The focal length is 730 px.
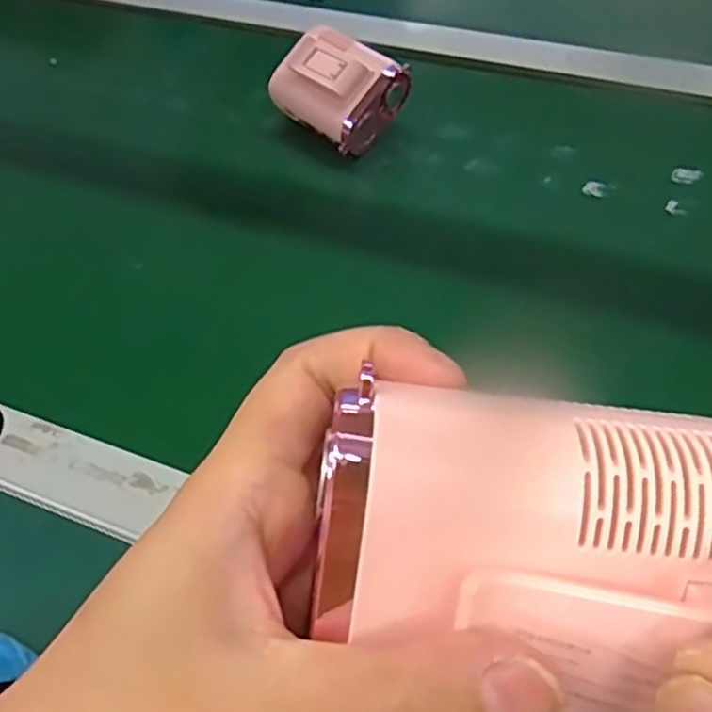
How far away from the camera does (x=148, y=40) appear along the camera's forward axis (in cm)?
64.0

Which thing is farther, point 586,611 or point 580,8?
point 580,8

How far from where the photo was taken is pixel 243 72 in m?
0.596

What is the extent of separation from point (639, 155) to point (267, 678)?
48.1 cm

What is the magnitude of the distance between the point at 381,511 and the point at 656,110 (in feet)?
1.681

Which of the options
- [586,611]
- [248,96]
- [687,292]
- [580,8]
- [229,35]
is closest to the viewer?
[586,611]

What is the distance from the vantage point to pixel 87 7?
2.205 ft

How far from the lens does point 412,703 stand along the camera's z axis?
10.9 cm

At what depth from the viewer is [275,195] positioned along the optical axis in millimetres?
522

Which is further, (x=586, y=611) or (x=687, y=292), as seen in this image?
(x=687, y=292)

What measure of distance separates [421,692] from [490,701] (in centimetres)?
1.0

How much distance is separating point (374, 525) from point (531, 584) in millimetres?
27

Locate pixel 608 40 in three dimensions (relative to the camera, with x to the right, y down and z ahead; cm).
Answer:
(25.4, -31.7, 73.3)

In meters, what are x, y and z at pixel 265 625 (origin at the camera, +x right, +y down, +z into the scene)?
(-0.016, 0.047, 0.128)

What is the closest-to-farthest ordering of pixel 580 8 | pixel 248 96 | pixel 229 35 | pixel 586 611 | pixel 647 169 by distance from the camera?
pixel 586 611
pixel 647 169
pixel 248 96
pixel 229 35
pixel 580 8

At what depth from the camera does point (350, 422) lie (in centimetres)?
12.4

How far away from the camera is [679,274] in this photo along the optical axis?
1.435ft

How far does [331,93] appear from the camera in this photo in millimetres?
507

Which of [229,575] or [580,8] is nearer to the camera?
[229,575]

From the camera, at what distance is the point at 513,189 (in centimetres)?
49.9

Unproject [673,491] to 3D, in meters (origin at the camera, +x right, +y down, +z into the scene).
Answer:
(0.053, 0.023, 0.122)

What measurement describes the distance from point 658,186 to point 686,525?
1.373 feet

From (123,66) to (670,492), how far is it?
624 mm
